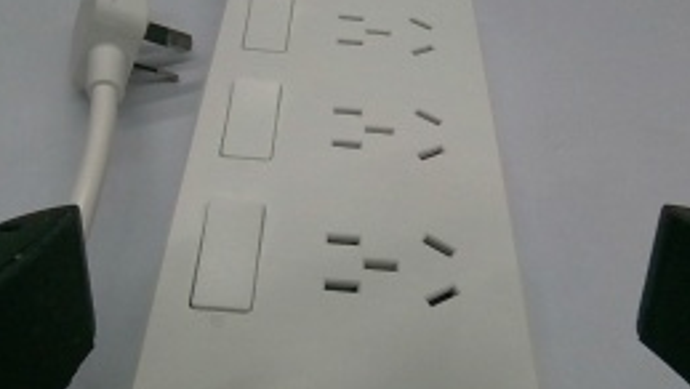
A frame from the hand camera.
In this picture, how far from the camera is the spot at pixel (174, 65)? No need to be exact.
Approx. 21 cm.
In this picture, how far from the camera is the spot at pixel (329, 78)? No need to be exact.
Approx. 17 cm.
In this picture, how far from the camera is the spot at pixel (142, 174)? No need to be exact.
Approx. 18 cm.
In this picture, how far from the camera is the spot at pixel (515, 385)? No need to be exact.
Approx. 12 cm.
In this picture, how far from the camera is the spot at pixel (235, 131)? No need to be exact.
Approx. 16 cm.
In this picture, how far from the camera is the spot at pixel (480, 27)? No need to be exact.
Approx. 24 cm.
